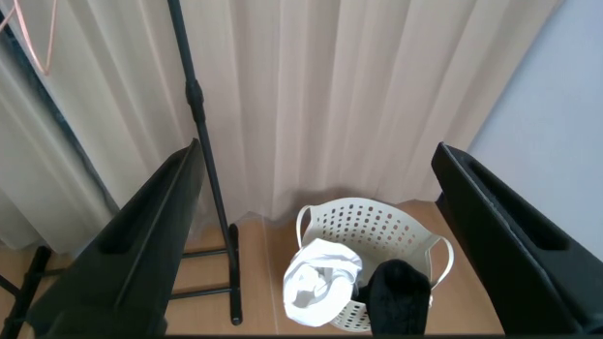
For this image, determine the depth of the surface at (437, 305).
Answer: 121.0 centimeters
60 centimeters — is the surface at (78, 85) closer than that to the camera? Yes or no?
Answer: No
Range to the surface at (449, 278)?
Answer: 129.2 centimeters
How far off is the surface at (520, 93) from the surface at (449, 278)?
Answer: 74.9 centimeters
From the camera's viewpoint, is the surface at (87, 227) closer in than the surface at (520, 93)? Yes or no?
Answer: No
Tell me the distance from the camera to the surface at (253, 145).
Answer: 111.9 centimeters
